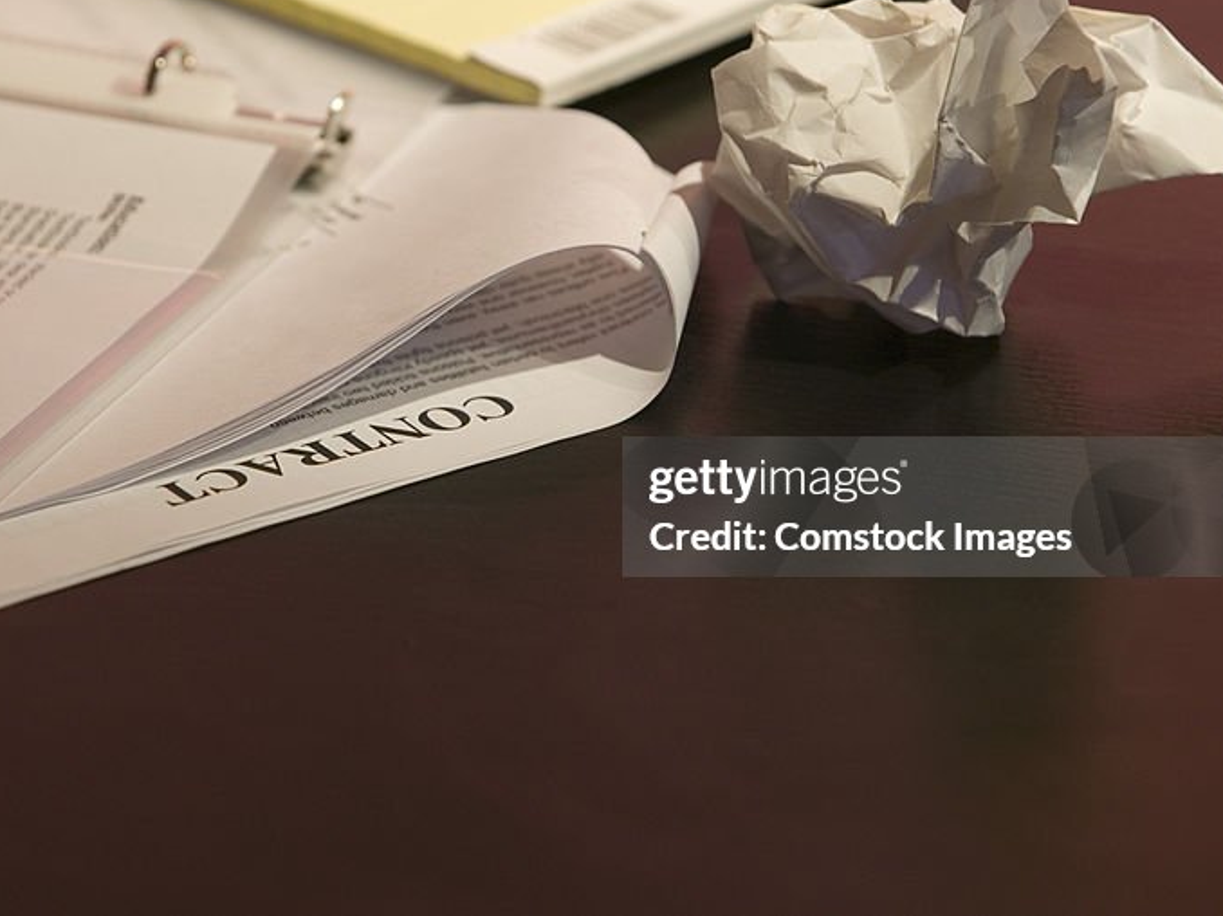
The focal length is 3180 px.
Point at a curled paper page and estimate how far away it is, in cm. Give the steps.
Position in the image: (967, 116)
Opposite edges: (745, 226), (1160, 26)
Size in pixels = sqrt((1160 - 745)^2 + (226 - 26)^2) = 461 px
Physical size ≈ 9.3 cm
Depth = focal length * physical size / size in pixels = 3180 * 9.3 / 461 = 64.2 cm
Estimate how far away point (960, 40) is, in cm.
63.1
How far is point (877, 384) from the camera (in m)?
0.66
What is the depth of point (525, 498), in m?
0.63
